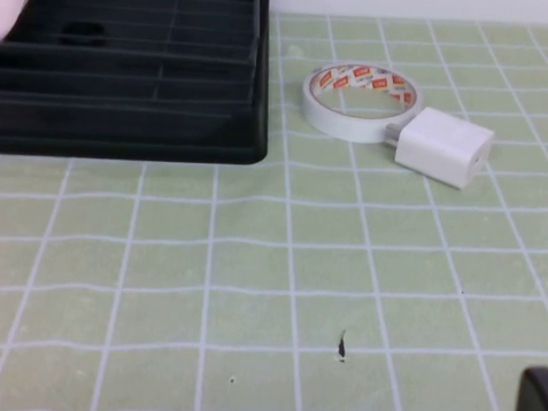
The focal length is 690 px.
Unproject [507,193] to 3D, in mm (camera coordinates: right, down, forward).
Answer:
(157, -8, 468)

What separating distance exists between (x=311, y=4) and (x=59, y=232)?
367 mm

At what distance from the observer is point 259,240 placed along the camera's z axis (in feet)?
1.367

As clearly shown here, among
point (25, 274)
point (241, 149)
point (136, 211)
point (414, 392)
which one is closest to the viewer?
point (414, 392)

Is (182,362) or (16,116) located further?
(16,116)

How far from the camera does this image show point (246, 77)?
1.665ft

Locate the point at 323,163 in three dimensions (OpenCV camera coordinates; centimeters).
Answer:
(3.4, -2.9, 48.2)

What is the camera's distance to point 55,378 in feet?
1.092

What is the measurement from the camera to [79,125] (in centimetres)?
46.3

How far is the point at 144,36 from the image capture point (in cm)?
55.4

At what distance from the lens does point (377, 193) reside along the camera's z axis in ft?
1.507

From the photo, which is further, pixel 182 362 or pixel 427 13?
pixel 427 13

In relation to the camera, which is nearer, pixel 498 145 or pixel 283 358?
pixel 283 358

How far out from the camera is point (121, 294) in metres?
0.376

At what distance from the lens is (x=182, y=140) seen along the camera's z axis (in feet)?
1.528

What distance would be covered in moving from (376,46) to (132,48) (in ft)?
0.711

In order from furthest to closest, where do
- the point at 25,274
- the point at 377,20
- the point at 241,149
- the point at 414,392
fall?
the point at 377,20
the point at 241,149
the point at 25,274
the point at 414,392

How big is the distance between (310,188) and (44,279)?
0.175 m

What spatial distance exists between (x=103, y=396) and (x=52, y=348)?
0.040m

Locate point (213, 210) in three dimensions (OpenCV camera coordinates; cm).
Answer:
(-3.8, 0.3, 43.6)

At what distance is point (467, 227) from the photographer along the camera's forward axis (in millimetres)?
437
